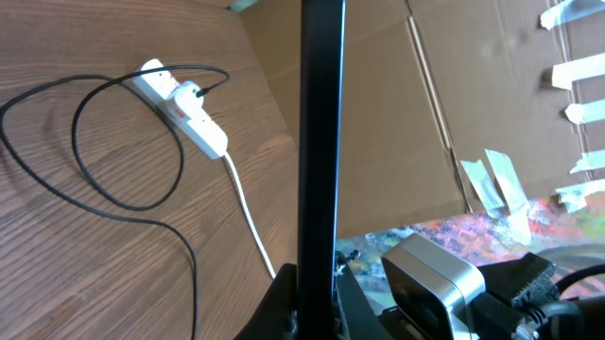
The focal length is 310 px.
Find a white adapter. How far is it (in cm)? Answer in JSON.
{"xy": [173, 97], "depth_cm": 49.7}
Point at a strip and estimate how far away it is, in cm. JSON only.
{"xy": [560, 15], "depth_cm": 73.0}
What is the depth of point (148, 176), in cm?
46.4
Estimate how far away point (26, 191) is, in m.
0.322
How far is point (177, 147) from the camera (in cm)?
53.3
